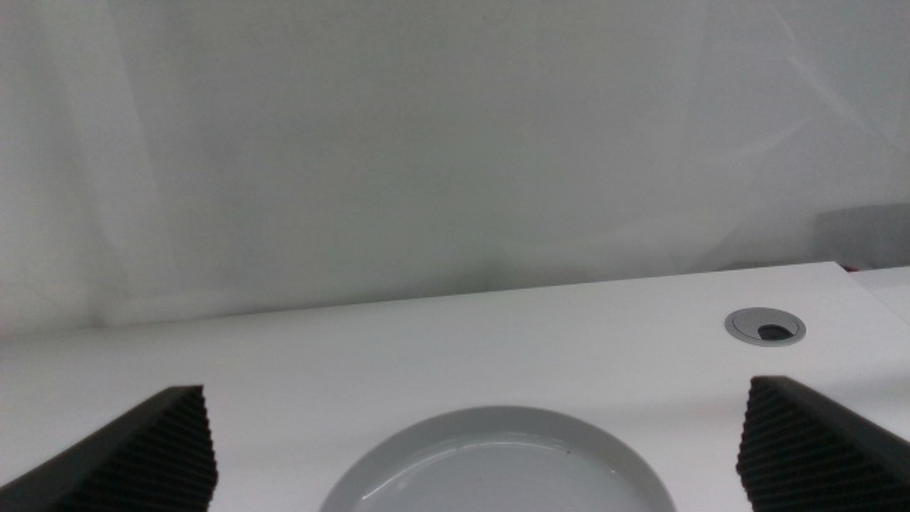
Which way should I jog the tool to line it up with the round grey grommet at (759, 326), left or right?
right
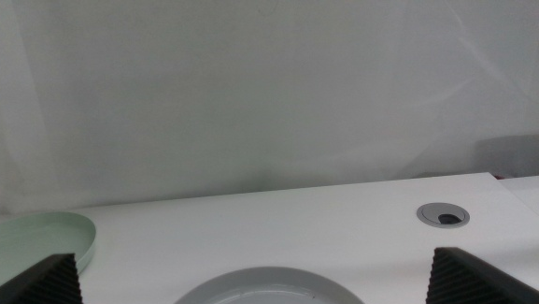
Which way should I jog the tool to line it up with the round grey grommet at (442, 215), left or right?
right
